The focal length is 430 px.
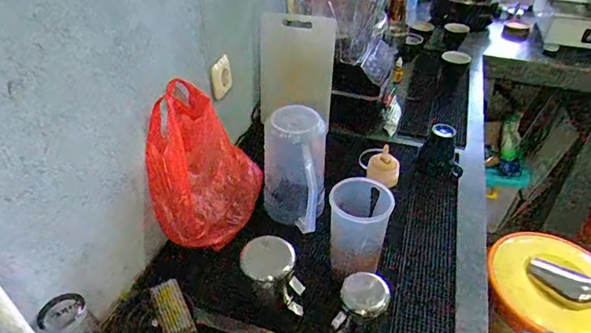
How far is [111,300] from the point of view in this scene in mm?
729

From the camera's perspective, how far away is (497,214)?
2097 millimetres

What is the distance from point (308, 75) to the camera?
3.883 ft

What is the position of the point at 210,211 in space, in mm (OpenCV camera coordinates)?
(-160, 84, 805)

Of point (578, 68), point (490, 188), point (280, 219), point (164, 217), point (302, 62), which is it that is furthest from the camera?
point (490, 188)

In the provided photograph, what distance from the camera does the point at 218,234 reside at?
803mm

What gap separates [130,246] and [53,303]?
19.4 centimetres

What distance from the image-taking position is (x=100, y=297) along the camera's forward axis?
71.4cm

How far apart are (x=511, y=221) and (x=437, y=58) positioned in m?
0.977

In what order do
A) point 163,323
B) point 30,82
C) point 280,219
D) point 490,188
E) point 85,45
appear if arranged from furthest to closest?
point 490,188 > point 280,219 > point 163,323 > point 85,45 > point 30,82

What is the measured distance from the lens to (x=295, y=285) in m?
0.693

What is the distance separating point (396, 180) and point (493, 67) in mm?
1268

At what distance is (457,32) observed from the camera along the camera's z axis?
5.868 feet

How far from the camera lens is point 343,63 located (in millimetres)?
1113

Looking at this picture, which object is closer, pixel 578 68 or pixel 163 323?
pixel 163 323

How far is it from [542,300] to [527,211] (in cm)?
127.9

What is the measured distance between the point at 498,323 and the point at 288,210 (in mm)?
560

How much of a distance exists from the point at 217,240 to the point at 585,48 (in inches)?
62.39

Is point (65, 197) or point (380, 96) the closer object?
point (65, 197)

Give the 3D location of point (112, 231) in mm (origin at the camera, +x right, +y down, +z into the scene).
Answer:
(-301, 107, 705)

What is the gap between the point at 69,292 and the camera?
619mm

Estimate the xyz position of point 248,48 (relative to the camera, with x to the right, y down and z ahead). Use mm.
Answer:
(-124, -311, 1131)
